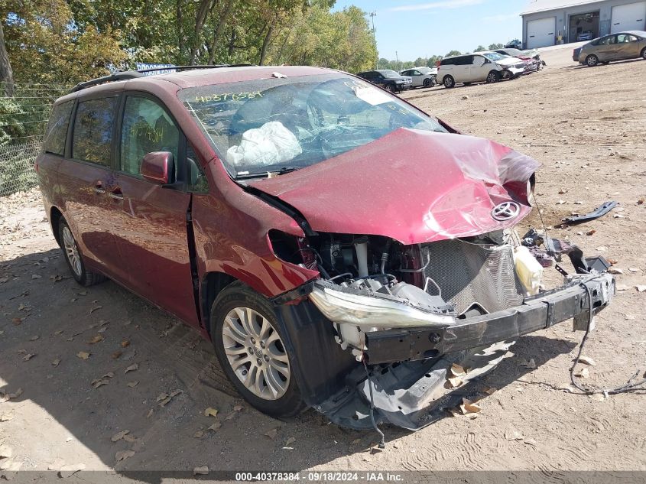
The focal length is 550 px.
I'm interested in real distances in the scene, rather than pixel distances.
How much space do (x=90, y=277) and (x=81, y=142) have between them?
64.0 inches

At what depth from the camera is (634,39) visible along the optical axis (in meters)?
26.3

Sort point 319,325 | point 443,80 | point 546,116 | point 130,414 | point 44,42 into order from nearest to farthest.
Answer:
1. point 319,325
2. point 130,414
3. point 546,116
4. point 44,42
5. point 443,80

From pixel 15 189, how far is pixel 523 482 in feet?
42.7

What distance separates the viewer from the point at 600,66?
27.3 metres

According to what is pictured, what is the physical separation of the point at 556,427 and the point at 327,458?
1299mm

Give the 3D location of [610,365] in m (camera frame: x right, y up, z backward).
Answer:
(1.87, -0.80, -3.58)

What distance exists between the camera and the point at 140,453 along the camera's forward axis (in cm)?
340

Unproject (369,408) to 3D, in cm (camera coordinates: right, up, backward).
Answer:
(26, -94, -313)

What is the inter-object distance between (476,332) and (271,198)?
53.8 inches

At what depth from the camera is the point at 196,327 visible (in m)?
3.92

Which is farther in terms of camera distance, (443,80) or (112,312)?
(443,80)

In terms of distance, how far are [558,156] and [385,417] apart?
7360 millimetres

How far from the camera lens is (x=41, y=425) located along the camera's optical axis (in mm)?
3848

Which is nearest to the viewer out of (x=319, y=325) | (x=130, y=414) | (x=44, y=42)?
(x=319, y=325)

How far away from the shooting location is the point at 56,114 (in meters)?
5.94

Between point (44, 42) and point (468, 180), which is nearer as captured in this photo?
point (468, 180)

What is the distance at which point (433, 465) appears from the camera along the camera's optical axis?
2947 millimetres

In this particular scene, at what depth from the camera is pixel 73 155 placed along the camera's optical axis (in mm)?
5340

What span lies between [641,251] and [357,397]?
11.6 ft

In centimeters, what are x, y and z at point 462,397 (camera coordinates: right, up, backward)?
(86, -96, -342)

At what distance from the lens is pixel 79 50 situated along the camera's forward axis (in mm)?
18234

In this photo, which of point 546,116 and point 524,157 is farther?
point 546,116
